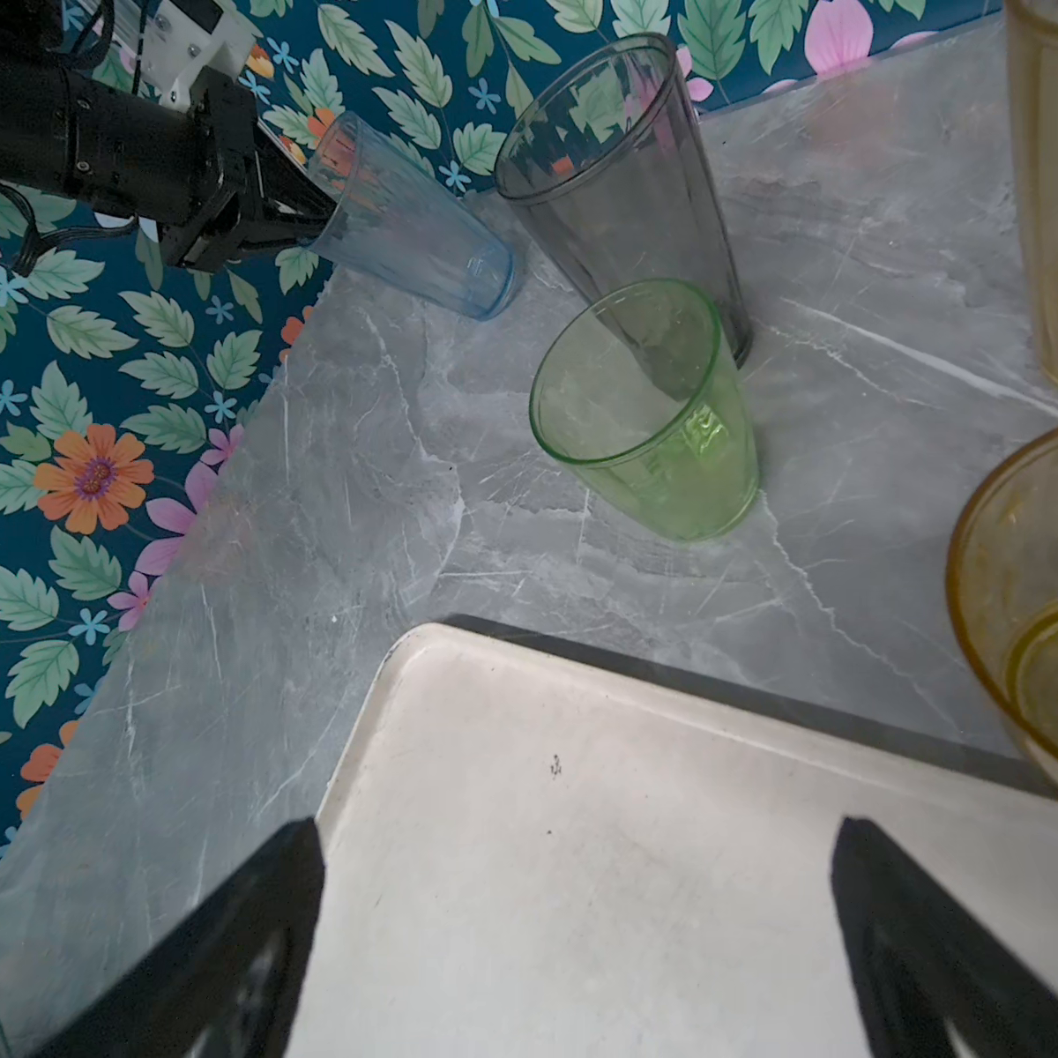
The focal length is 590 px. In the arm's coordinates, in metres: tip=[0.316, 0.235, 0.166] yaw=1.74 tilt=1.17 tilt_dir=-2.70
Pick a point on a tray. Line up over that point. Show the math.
Tray: at (602, 778)
Going straight down, the gripper lands at: (803, 908)
Offset right in the picture ≈ -0.072 m
Offset up in the picture ≈ 0.047 m
Picture right, in the arm's axes = (cos(yaw), sin(yaw)) = (cos(1.74), sin(1.74)) = (-0.168, 0.986)
Picture up, in the arm's axes = (-sin(yaw), cos(yaw)) = (-0.986, -0.168)
Move = offset right × picture right + offset up × picture up = -0.072 × (-0.168, 0.986) + 0.047 × (-0.986, -0.168) = (-0.034, -0.079) m
New position = tip + move = (0.316, 0.235) + (-0.034, -0.079) = (0.282, 0.156) m
Length of the move = √((-0.034)² + (-0.079)²) = 0.086 m
Lined up already (within 0.02 m)? 0.086 ≥ 0.02, so no
